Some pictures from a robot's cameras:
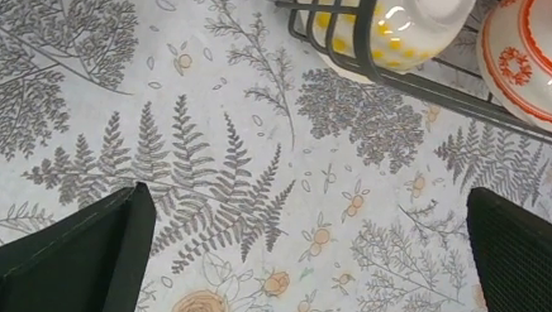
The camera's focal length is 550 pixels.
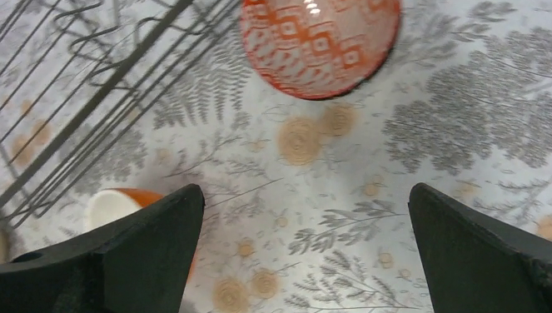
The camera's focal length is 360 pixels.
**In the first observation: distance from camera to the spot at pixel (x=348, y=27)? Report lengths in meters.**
0.272 metres

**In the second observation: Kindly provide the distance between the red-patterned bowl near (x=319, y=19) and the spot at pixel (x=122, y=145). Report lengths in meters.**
0.258 metres

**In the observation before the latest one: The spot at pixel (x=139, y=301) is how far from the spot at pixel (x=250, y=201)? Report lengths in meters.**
0.086 metres

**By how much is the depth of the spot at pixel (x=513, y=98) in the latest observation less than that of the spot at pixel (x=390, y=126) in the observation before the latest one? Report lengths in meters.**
0.129 metres

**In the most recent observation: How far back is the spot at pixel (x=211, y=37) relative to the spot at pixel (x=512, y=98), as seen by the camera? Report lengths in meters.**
0.103 metres

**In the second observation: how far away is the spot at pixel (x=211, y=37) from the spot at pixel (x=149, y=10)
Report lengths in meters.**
0.085 metres

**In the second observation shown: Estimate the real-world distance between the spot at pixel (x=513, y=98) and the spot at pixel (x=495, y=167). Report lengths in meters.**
0.056 metres

